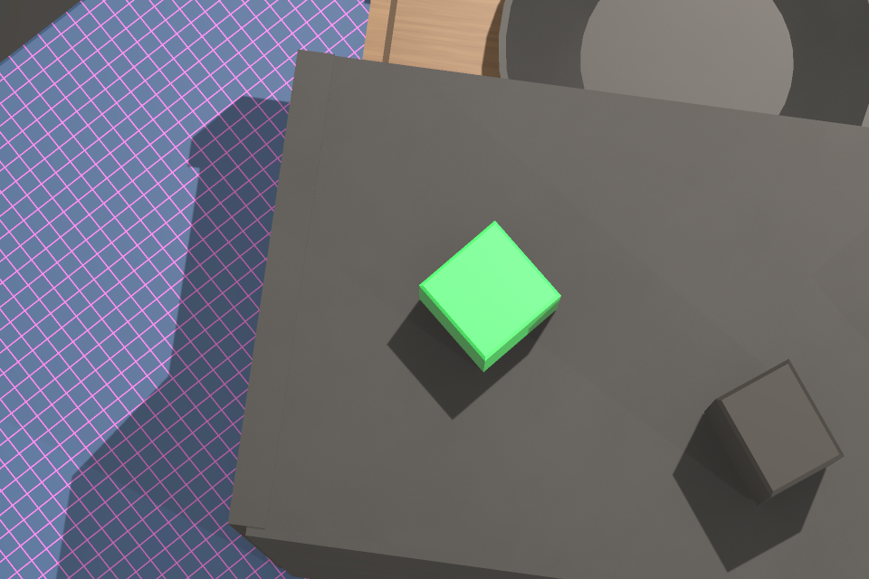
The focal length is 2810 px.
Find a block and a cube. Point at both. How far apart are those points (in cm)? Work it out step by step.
Block: at (773, 431), depth ~ 102.2 cm
Cube: at (489, 296), depth ~ 104.0 cm
Difference across the image ~ 11.4 cm
Depth difference = 104.0 - 102.2 = 1.8 cm
Total distance = sqrt(difference across the image**2 + depth difference**2) = sqrt(11.4**2 + 1.8**2) = 11.5 cm
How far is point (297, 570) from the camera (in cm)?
132.6
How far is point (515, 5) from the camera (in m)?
1.155
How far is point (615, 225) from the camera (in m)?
1.081
